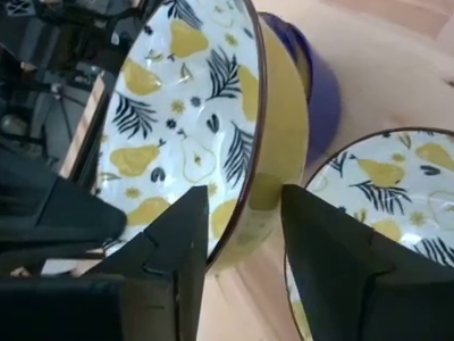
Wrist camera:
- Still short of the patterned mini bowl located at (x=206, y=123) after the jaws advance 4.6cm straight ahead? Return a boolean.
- true
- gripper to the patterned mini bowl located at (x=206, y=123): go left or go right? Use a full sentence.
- Relative to the gripper, the patterned mini bowl located at (x=206, y=123) is on the left.
